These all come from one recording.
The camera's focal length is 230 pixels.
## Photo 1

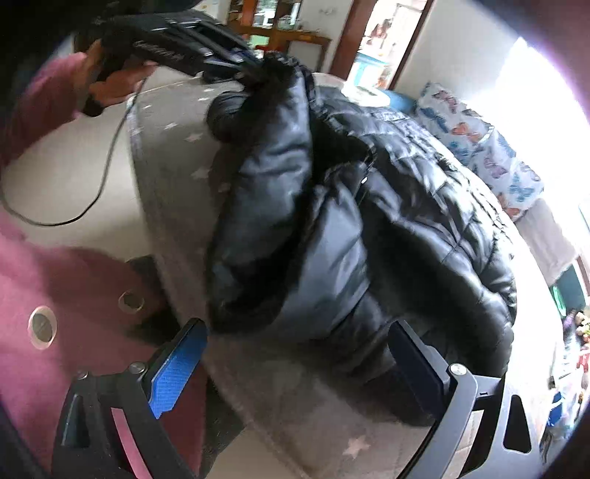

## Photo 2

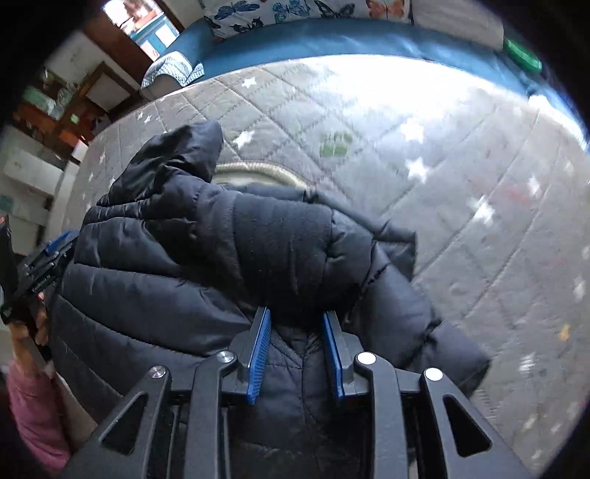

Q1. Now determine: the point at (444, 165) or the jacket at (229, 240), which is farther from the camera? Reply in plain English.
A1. It's the point at (444, 165).

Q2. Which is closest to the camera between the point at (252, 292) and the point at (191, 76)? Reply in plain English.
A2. That would be the point at (252, 292).

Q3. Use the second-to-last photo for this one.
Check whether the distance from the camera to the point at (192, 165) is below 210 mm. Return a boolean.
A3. false

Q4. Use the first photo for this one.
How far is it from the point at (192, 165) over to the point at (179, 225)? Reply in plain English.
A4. approx 112 mm

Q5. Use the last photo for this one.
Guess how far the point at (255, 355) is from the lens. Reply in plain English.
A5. Somewhere near 79 mm.

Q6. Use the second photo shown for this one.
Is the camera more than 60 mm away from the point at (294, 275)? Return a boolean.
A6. true

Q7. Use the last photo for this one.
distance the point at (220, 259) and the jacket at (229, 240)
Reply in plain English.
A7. About 12 mm.

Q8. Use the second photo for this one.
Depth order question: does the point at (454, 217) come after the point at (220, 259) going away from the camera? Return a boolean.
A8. true

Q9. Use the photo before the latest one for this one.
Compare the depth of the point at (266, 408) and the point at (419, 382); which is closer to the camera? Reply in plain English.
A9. The point at (419, 382) is the nearer one.

